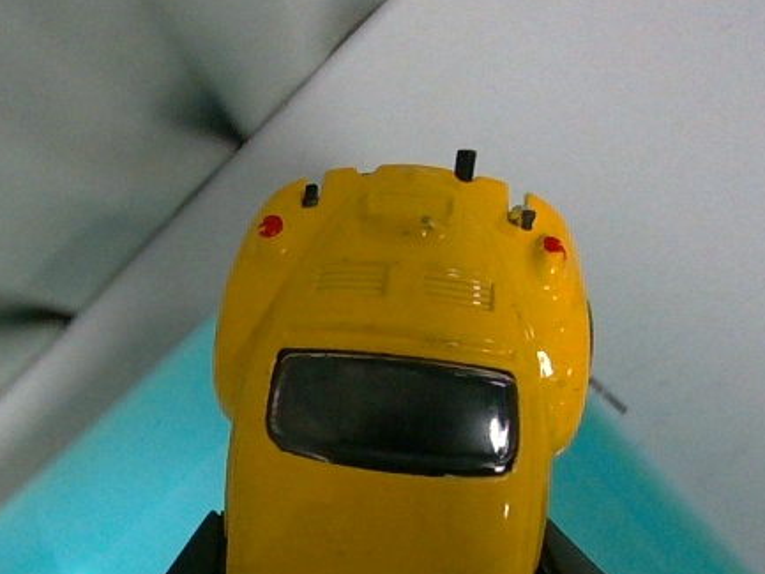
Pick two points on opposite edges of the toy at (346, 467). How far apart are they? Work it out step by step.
True size ≈ 3.5 cm
Opposite edges: (228, 467), (550, 467)
Apparent size = 550 - 228 = 322 px
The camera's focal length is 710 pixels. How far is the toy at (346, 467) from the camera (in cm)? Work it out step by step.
Depth = focal length * true size / apparent size = 710 * 3.5 / 322 = 7.7 cm
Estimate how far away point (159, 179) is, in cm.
31.4
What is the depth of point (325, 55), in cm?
33.8
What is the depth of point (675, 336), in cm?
28.3
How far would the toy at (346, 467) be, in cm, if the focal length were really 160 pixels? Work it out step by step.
Depth = focal length * true size / apparent size = 160 * 3.5 / 322 = 1.7 cm
